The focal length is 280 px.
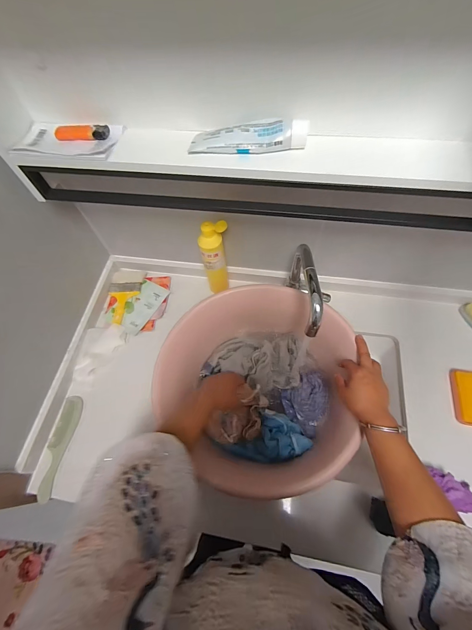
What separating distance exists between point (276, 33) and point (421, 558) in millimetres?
740

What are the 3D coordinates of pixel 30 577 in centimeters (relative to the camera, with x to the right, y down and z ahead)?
(-100.2, 127.9, 136.9)

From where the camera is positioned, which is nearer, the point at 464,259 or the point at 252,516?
the point at 252,516

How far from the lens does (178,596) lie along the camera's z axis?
26.2 cm

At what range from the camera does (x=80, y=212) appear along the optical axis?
67.0 centimetres

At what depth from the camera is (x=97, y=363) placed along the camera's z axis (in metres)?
0.69

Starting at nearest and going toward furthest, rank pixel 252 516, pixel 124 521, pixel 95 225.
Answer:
pixel 124 521
pixel 252 516
pixel 95 225

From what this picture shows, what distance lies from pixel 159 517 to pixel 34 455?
42.9 cm

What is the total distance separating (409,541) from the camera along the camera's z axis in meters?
0.33

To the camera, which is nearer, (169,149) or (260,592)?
(260,592)

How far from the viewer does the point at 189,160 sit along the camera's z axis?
1.379 feet

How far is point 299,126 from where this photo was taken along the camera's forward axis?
378 mm

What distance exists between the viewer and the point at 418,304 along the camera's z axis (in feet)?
2.35

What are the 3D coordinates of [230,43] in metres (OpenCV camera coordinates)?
(-0.009, -0.448, 0.463)

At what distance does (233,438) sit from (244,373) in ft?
0.48

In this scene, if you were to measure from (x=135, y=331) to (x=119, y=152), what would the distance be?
0.44m

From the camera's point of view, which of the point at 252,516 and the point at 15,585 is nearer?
the point at 252,516

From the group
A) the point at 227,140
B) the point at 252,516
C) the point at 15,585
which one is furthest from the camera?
the point at 15,585

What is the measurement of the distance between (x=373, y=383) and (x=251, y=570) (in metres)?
0.33

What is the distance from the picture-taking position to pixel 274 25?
43.5 cm

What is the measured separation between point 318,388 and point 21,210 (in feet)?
2.36

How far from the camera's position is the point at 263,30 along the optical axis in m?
0.44

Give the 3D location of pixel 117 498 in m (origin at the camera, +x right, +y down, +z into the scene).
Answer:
(-0.139, 0.216, 0.329)
